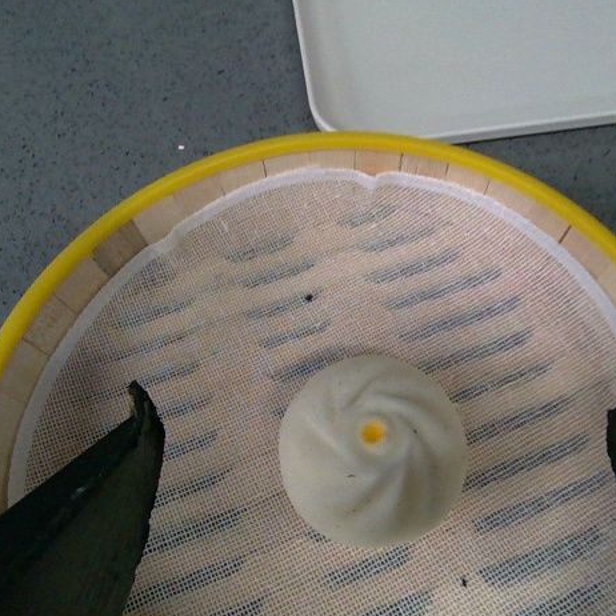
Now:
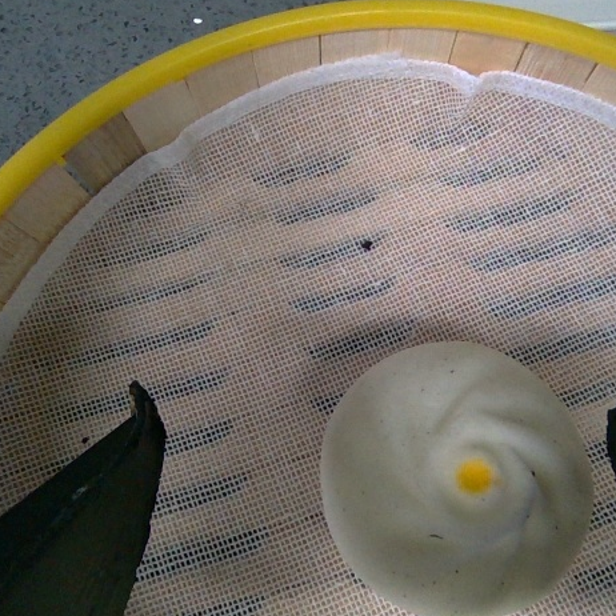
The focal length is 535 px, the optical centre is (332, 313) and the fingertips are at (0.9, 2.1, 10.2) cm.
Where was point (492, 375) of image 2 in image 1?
[388, 371]
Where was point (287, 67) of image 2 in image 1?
[243, 180]
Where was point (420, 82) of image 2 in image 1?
[337, 182]
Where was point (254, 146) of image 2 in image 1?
[224, 234]
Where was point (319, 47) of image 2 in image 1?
[263, 166]
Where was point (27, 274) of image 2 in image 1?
[66, 334]
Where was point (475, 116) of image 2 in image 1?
[379, 202]
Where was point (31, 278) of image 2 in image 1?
[69, 336]
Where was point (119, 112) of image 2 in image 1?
[129, 219]
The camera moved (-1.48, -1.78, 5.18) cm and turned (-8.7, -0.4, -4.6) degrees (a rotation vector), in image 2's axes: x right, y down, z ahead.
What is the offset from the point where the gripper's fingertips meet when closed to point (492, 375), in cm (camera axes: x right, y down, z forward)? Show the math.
Match in image 1: (388, 371)
Lens distortion: small
Corrected for the turn = (388, 371) rotated by (8.7, 0.4, 4.6) degrees = (390, 294)
Parallax in x = 390 - 492 = -102 px
Pixels from centre = 390 - 332 = 58 px
Depth = (focal length * move right - pixels from centre * move ahead) / parallax = (535 * (-1.48) - 58 * 5.18) / (-102) = (-791.8 - 300.44) / (-102) = -1092.24 / (-102) = 10.7 cm
Right of the camera = (x - centre x) * depth / focal length = (492 - 332) * 10.7 / 535 = 3.2 cm
Down from the camera = (y - centre y) * depth / focal length = (375 - 313) * 10.7 / 535 = 1.2 cm
Offset = (right, down, depth) - fingertips = (3.2, 1.2, 10.7) - (0.9, 2.1, 10.2) = (2.3, -0.9, 0.5) cm
Between the fingers? maybe
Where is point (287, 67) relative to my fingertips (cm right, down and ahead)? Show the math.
Match in image 1: (243, 180)
Lens distortion: small
Corrected for the turn = (243, 180) rotated by (8.7, 0.4, 4.6) degrees = (257, 83)
Parallax in x = 257 - 287 = -30 px
Pixels from centre = 257 - 332 = -75 px
Depth = (focal length * move right - pixels from centre * move ahead) / parallax = (535 * (-1.48) - (-75) * 5.18) / (-30) = (-791.8 - (-388.5)) / (-30) = -403.3 / (-30) = 13.4 cm
Right of the camera = (x - centre x) * depth / focal length = (287 - 332) * 13.4 / 535 = -1.1 cm
Down from the camera = (y - centre y) * depth / focal length = (67 - 313) * 13.4 / 535 = -6.2 cm
Offset = (right, down, depth) - fingertips = (-1.1, -6.2, 13.4) - (0.9, 2.1, 10.2) = (-2.0, -8.3, 3.2) cm
Between the fingers? no
